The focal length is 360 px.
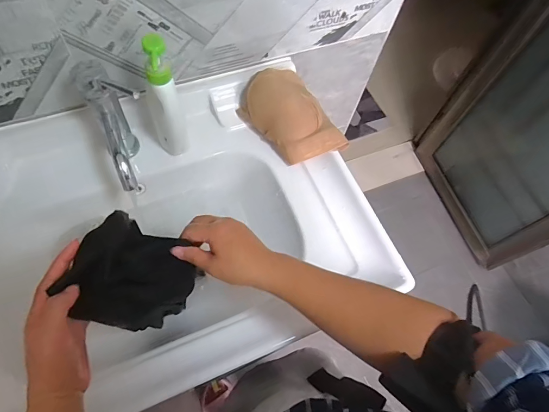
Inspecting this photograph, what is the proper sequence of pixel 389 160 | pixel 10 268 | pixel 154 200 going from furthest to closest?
pixel 389 160 > pixel 154 200 > pixel 10 268

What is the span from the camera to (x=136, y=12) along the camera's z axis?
0.506m

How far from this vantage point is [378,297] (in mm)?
365

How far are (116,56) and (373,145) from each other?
1.438 m

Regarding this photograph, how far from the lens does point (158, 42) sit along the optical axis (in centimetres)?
46.2

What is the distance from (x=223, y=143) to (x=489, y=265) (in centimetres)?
129.9

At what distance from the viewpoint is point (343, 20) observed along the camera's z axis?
0.689 meters

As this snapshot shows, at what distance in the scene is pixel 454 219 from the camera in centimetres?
157.0

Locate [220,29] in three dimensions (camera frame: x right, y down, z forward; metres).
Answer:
(-0.090, -0.291, 0.591)

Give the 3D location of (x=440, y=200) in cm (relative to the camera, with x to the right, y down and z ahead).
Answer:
(73.0, -2.5, 160.7)

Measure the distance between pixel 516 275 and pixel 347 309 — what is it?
1411 mm

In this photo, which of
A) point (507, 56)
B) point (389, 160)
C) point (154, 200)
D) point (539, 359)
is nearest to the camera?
point (539, 359)

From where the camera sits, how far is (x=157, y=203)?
0.700 m

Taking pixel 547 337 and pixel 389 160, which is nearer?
pixel 547 337

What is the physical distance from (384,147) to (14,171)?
5.078 ft

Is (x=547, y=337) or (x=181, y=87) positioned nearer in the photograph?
(x=181, y=87)

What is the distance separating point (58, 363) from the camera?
31.0 cm

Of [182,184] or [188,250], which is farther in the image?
[182,184]

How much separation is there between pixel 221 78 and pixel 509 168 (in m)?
1.016

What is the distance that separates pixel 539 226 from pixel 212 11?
4.268 ft

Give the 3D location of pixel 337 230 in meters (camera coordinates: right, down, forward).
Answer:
(0.105, 0.042, 0.605)

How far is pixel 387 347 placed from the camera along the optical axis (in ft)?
1.152

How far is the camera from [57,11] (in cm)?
46.2
